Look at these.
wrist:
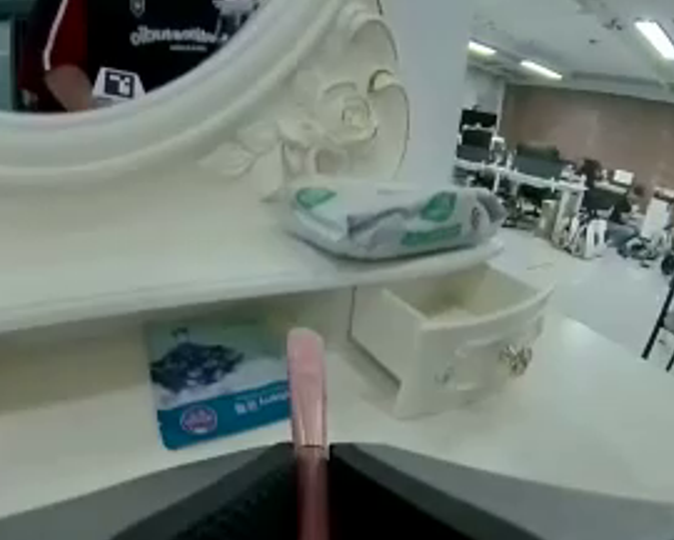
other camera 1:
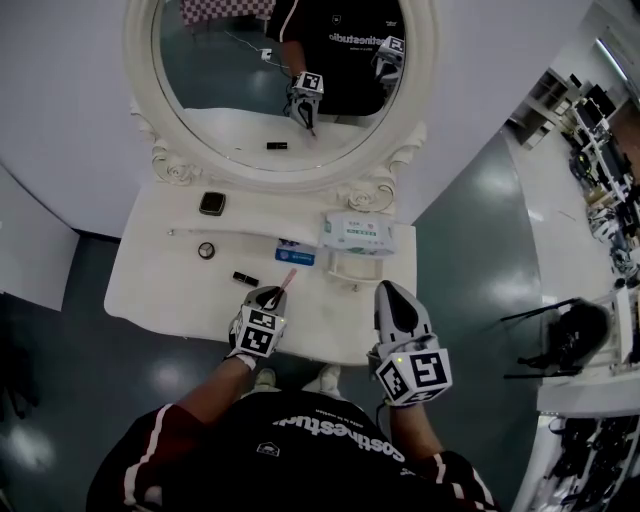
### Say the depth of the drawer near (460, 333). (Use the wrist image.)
24.1 centimeters from the camera.

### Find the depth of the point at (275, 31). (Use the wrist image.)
26.8 centimeters from the camera.

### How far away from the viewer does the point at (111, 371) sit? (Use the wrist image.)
I'd estimate 26.2 centimeters.

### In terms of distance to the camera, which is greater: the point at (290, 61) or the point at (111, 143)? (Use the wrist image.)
The point at (290, 61) is the farther one.

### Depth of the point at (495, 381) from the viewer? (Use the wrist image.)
Around 28.1 centimeters.

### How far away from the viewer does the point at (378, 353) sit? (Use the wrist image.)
29.5 centimeters or so.

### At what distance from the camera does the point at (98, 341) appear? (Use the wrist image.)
That's 29.1 centimeters.

